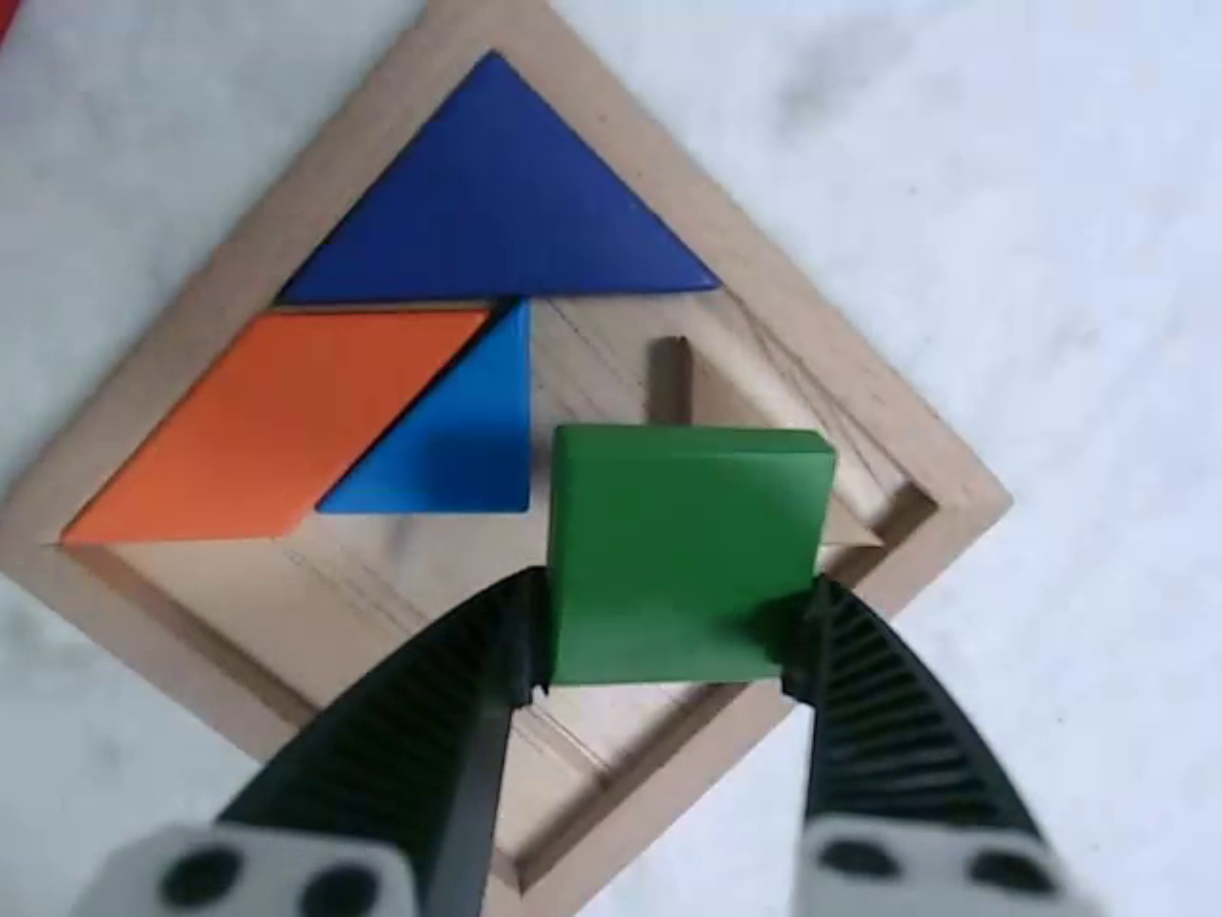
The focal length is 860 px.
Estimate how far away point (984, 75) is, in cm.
13.7
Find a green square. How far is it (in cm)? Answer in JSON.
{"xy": [688, 545], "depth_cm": 11.8}
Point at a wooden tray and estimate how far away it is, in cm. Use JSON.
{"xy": [917, 488], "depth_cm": 15.4}
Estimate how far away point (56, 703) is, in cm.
15.1
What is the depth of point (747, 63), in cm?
13.3
